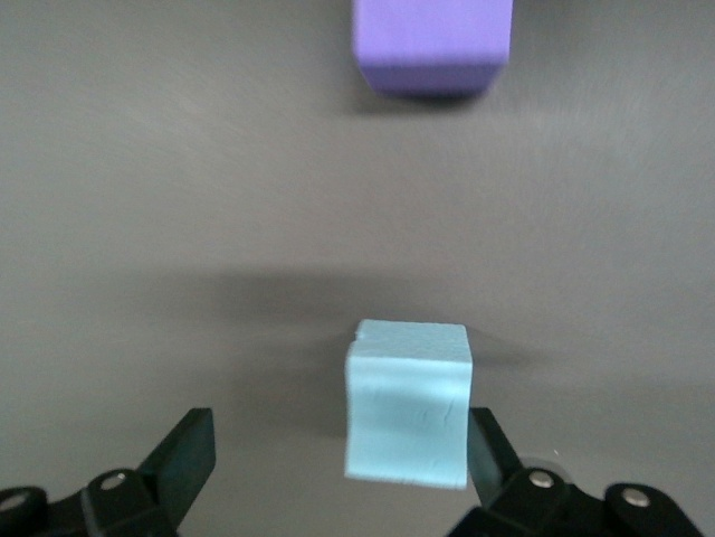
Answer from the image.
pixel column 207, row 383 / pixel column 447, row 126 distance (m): 0.22
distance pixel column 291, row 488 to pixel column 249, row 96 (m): 0.25
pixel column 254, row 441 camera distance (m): 0.28
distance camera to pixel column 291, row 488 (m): 0.29
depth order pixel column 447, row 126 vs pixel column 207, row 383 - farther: pixel column 207, row 383
